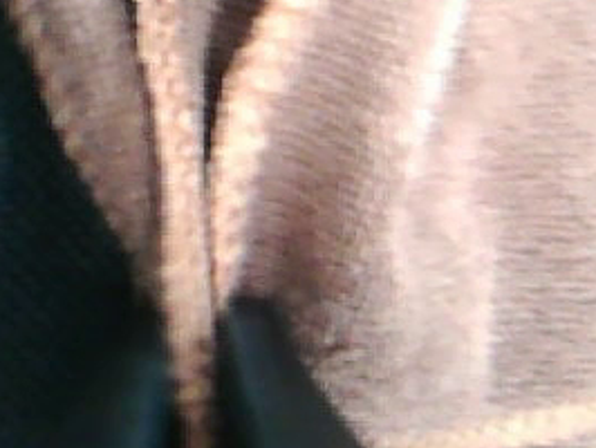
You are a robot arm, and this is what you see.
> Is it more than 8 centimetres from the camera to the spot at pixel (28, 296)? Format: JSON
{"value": true}
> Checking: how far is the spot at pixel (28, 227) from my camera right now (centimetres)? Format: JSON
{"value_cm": 11.5}
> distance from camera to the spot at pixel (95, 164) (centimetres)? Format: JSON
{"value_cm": 11.3}
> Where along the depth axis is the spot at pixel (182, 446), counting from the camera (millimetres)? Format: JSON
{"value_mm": 109}
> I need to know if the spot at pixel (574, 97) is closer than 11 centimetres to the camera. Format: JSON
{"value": false}
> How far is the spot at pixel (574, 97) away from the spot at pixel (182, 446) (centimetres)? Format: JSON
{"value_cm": 7.1}
